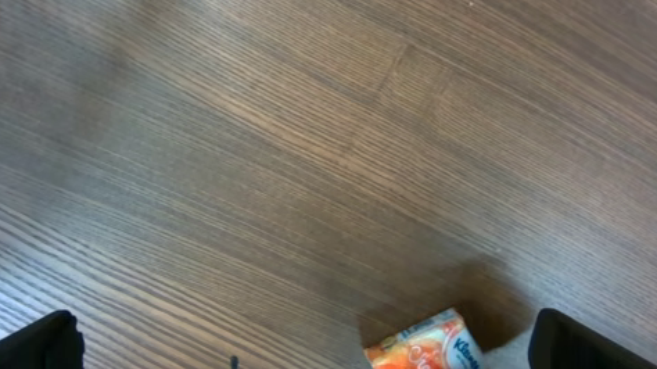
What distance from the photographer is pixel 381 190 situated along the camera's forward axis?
317 mm

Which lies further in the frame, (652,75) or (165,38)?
(652,75)

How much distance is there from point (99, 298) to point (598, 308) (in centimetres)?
36.9

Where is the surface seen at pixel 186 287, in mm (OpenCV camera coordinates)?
(-99, 72, 310)

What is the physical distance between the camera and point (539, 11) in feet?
1.018

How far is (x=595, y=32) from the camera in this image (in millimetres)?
318

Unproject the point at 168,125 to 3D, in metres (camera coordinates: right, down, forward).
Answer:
(-0.106, -0.039, 0.291)

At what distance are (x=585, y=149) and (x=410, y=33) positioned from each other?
0.153 meters

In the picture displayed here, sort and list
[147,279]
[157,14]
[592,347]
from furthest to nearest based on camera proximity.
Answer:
[147,279]
[157,14]
[592,347]

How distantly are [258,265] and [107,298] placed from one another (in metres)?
0.107

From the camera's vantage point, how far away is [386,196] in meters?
0.318

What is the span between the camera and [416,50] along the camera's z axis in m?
0.304

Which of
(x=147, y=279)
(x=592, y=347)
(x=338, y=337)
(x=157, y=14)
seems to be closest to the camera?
(x=592, y=347)

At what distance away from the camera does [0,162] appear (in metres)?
0.281

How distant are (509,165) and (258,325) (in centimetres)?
21.2

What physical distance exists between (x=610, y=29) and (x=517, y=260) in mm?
175

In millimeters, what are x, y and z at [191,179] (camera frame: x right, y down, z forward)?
(-92, -3, 299)

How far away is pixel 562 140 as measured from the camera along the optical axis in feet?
1.075

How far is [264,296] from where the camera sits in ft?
1.046

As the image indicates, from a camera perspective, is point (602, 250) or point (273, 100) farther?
point (602, 250)

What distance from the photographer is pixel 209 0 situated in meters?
0.282

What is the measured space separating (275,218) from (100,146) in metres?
0.125

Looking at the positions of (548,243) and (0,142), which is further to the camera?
(548,243)
